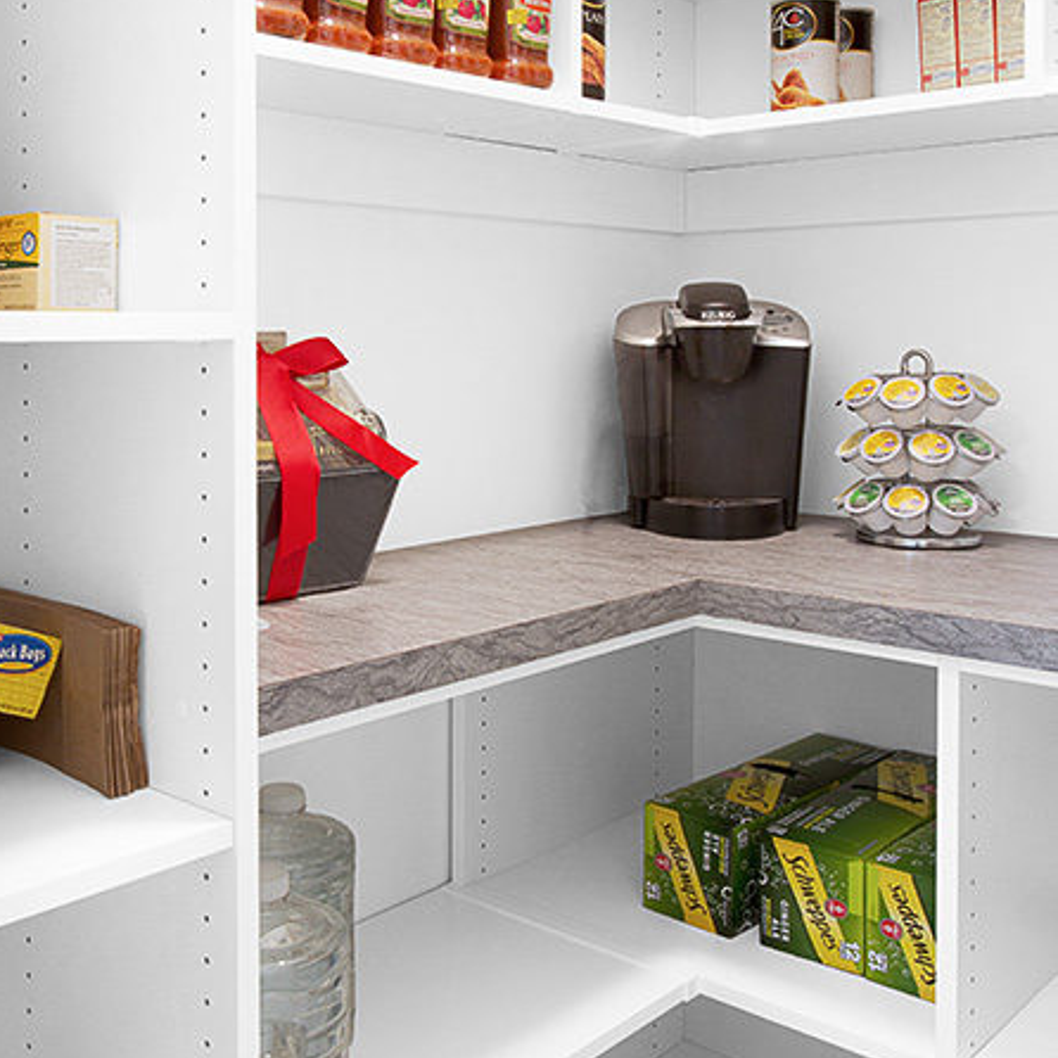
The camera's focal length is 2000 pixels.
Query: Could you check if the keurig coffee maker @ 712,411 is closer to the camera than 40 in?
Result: no
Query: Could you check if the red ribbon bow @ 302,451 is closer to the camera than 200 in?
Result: yes
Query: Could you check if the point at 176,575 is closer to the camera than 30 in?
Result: no
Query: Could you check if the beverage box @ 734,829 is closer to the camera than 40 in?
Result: no
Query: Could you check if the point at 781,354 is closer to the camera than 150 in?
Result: yes
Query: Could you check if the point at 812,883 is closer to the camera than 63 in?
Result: no
